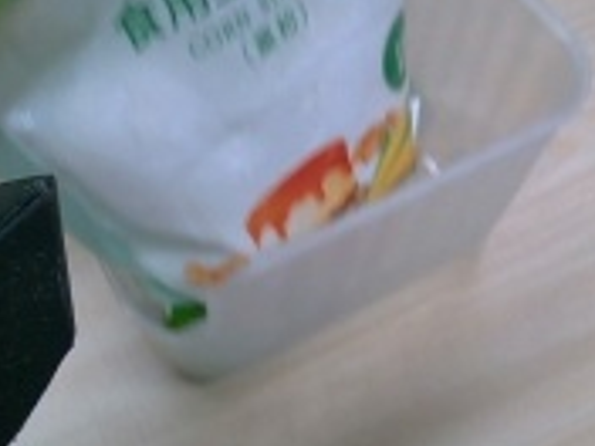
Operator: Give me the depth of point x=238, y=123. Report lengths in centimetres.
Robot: About 19.5 centimetres.
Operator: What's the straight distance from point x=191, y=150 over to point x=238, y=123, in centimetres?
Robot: About 1.5 centimetres.
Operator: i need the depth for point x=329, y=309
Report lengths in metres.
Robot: About 0.250 metres.
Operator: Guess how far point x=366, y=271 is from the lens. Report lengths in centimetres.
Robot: About 23.7 centimetres.
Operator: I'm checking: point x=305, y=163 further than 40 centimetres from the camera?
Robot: No.
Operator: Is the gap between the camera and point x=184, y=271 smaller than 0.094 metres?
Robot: No.
